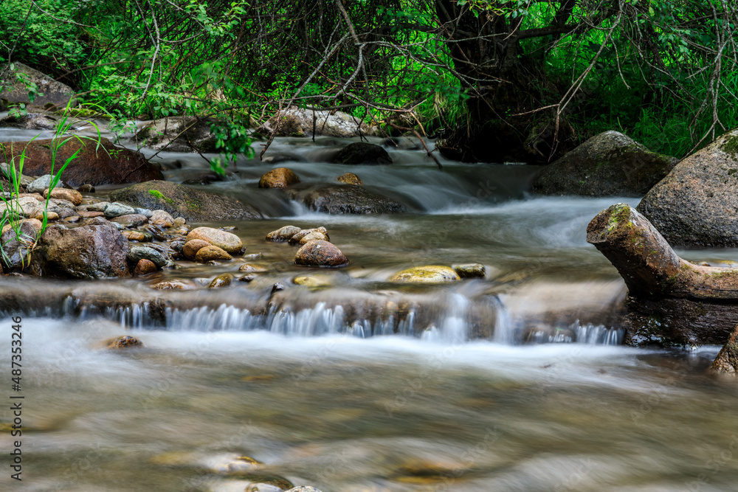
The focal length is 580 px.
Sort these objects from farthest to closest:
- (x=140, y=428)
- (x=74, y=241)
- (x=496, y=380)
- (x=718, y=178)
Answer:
(x=718, y=178) > (x=74, y=241) > (x=496, y=380) > (x=140, y=428)

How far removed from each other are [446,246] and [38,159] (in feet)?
18.5

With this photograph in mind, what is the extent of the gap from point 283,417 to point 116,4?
564 centimetres

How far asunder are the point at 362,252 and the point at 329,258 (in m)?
0.61

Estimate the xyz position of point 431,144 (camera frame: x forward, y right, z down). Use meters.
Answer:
(11.71, 1.25, -2.05)

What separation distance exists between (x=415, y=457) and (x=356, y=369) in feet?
3.40

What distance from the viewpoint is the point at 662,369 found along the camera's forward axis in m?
2.82

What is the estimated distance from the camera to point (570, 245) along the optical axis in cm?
568

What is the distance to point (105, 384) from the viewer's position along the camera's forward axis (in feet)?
8.69

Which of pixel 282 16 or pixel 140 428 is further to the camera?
pixel 282 16

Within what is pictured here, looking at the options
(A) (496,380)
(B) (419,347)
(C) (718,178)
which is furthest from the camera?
(C) (718,178)

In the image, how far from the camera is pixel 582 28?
22.8 feet

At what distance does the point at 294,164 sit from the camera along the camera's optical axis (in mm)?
9461

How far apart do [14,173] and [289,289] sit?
1.67 metres

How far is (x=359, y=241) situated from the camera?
5469 mm

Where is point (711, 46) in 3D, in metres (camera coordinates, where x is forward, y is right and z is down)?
(6.73, 3.96, -2.31)

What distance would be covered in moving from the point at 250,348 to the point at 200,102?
90.0 inches

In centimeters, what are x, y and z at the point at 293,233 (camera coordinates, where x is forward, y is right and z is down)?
(529, -69, -11)

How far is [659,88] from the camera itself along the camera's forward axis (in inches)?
305

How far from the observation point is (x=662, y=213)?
16.7 feet

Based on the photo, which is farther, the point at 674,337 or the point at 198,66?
the point at 198,66

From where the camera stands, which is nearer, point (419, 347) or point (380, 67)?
point (419, 347)

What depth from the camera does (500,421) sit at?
2301 mm
